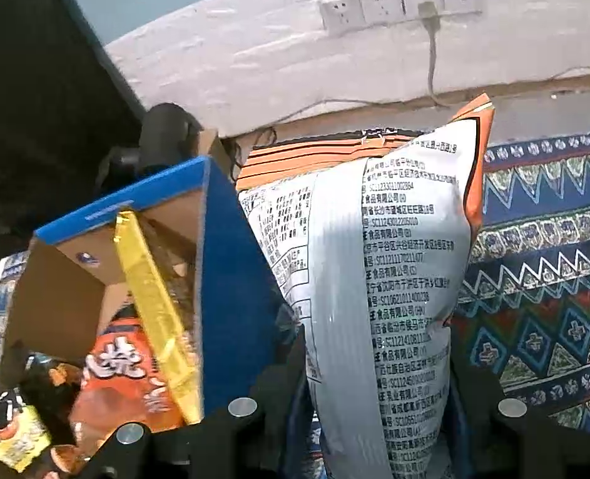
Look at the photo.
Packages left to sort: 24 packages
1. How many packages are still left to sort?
There are 24 packages left to sort.
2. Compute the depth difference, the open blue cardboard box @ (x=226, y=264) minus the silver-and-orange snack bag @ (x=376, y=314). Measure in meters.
Estimated 0.162 meters.
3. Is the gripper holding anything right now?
Yes, it has a packaged bag covered in printed text between its fingers.
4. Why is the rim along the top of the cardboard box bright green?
It's blue, not green.
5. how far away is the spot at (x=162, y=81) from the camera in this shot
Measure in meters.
Somewhere near 0.849 meters.
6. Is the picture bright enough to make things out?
Yes, the scene is well lit overall, though the upper left corner is quite dark.
